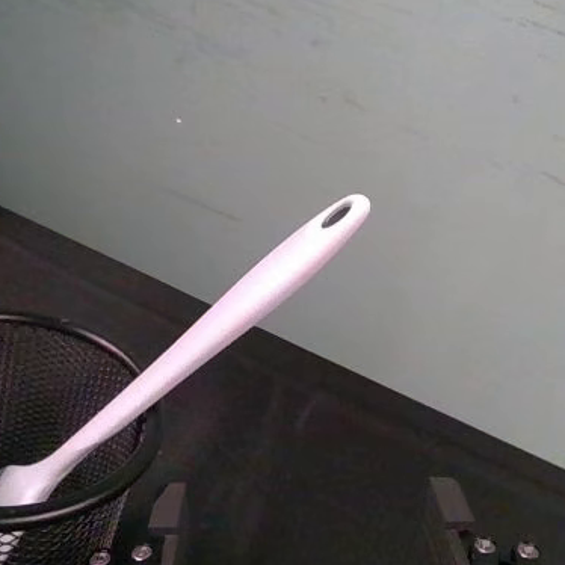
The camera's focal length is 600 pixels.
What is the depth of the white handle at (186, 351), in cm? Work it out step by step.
Actual size ≈ 13.3 cm
Endpoints: (47, 468), (367, 201)
Apparent size = √((367 - 47)² + (468 - 201)²) = 417 px
Distance = focal length · actual size / apparent size = 600 · 13.3 / 417 = 19.1 cm
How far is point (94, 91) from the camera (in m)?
0.77
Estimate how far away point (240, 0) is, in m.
0.67
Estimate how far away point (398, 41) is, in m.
0.64
